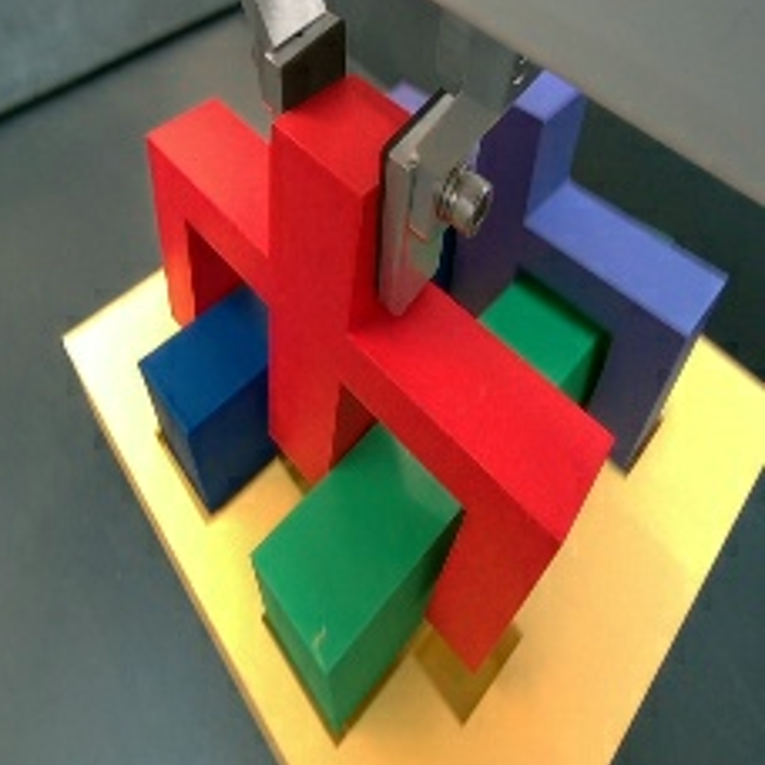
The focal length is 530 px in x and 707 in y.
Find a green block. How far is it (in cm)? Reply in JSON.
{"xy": [350, 575], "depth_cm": 14.3}
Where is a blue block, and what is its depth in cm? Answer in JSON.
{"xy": [209, 384], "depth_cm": 17.6}
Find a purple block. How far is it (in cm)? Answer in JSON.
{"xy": [645, 290], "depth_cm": 18.0}
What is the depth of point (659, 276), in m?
0.184
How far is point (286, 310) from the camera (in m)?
0.149
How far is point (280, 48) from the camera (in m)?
0.123
